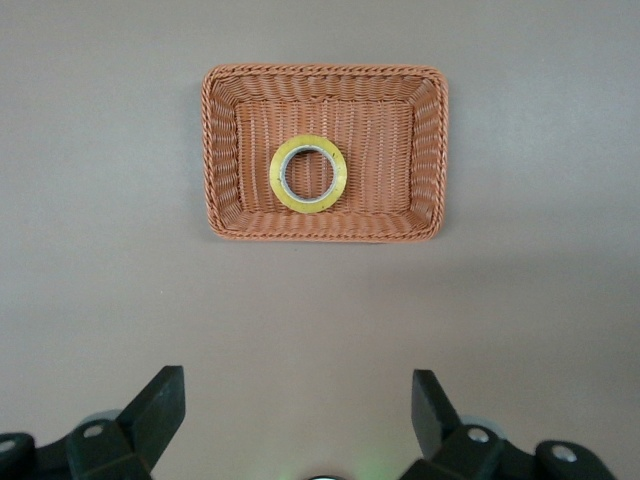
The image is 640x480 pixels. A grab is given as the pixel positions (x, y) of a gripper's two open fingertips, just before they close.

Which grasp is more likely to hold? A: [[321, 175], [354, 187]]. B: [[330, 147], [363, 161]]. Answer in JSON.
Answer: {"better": "A", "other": "finger_hits_object"}

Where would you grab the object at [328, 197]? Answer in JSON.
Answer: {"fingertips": [[266, 165], [296, 168]]}

